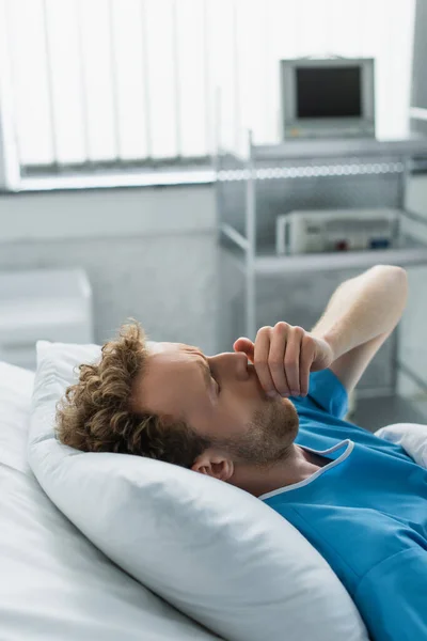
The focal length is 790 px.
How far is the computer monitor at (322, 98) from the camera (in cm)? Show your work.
Endpoints: (281, 98), (374, 98)
Actual size ≈ 31.8 cm
Size in pixels = 374 − 281 = 93 px
Depth = focal length × actual size ÷ size in pixels = 790 × 31.8 ÷ 93 = 270.1 cm
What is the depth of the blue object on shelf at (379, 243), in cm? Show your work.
Endpoints: (369, 244), (390, 243)
Actual size ≈ 7.7 cm
Size in pixels = √((390 − 369)² + (244 − 243)²) = 21 px
Depth = focal length × actual size ÷ size in pixels = 790 × 7.7 ÷ 21 = 289.7 cm
